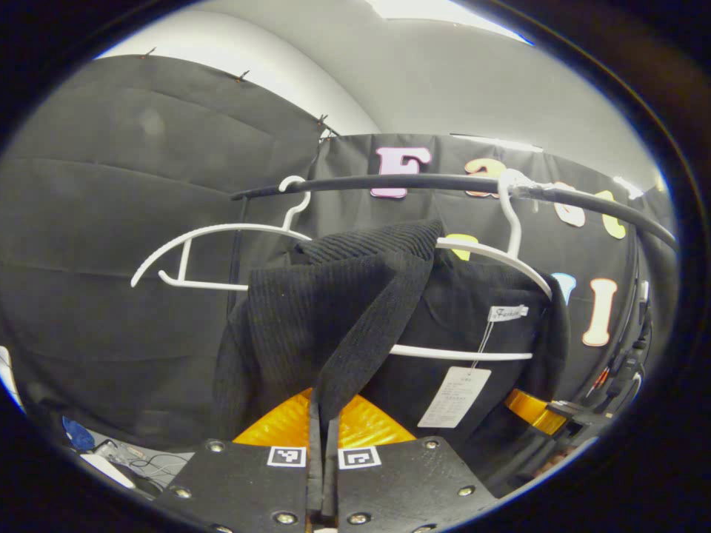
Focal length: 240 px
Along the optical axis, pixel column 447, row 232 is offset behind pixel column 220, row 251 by 6.5in.
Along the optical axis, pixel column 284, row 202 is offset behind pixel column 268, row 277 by 37.3in.
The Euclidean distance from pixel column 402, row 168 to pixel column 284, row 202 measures 24.9in.
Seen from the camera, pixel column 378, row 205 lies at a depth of 43.5in.
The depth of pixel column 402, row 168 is 43.4in.
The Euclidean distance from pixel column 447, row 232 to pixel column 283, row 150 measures 36.5in.
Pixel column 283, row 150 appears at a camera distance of 41.4in.
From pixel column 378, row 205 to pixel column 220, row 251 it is 29.5in.
